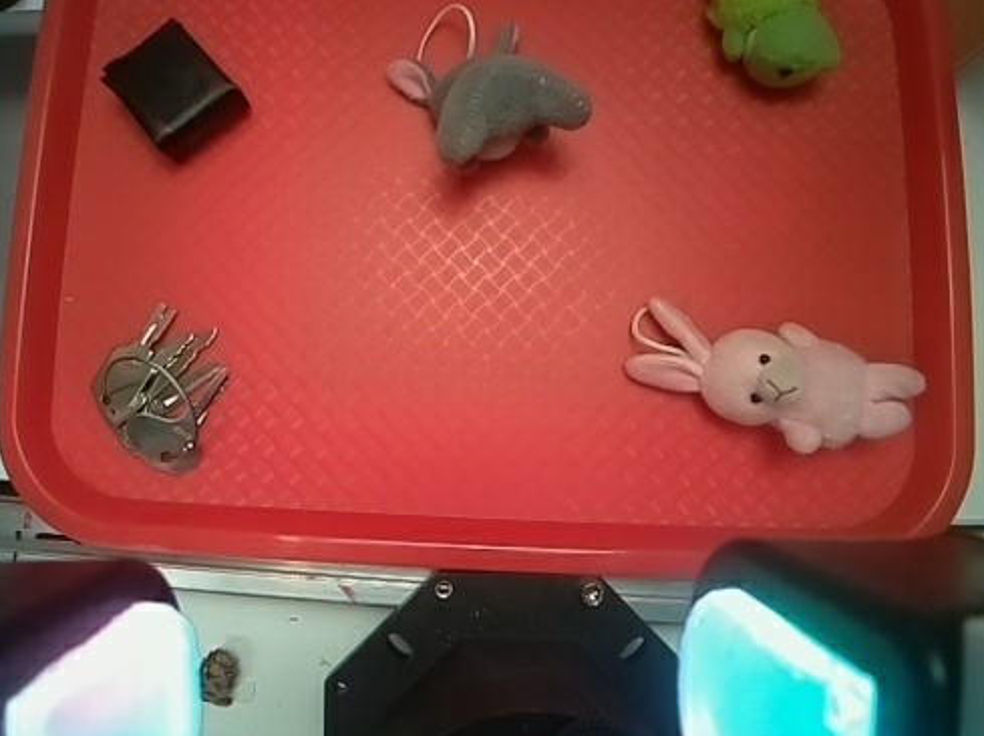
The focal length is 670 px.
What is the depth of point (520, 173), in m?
0.296
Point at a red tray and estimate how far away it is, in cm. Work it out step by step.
Location: (471, 477)
Edge pixels: (19, 207), (964, 242)
Apparent size = √((964 − 19)² + (242 − 207)²) = 946 px
Actual size ≈ 42.3 cm
Depth = focal length × actual size ÷ apparent size = 670 × 42.3 ÷ 946 = 30.0 cm
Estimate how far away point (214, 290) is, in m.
0.294
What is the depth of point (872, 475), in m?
0.280
